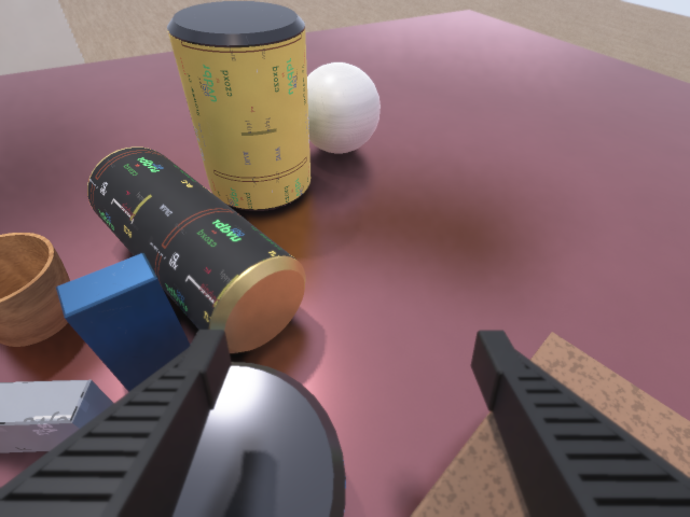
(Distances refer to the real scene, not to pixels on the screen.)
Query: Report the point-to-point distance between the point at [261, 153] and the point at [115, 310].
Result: 0.126 metres
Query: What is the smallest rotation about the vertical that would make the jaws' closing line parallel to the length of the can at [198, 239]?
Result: 43 degrees
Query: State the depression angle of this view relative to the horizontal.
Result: 46 degrees
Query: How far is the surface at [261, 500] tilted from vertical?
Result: 90 degrees
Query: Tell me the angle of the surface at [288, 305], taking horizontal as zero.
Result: 90 degrees
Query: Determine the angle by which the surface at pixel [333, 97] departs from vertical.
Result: 39 degrees
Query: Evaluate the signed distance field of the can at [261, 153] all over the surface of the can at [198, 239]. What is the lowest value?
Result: 0.016 metres
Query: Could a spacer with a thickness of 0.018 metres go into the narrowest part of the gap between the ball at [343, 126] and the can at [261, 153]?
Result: No
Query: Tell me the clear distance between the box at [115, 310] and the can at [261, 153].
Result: 0.098 metres
